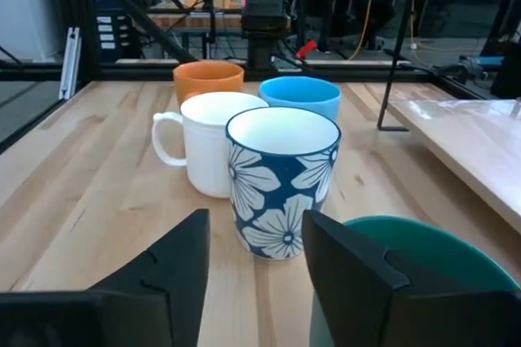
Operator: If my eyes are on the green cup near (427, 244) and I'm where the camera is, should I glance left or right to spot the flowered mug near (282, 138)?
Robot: Left
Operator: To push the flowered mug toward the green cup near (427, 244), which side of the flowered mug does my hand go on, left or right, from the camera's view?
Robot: Left
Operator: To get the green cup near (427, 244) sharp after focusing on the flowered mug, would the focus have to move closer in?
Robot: Yes
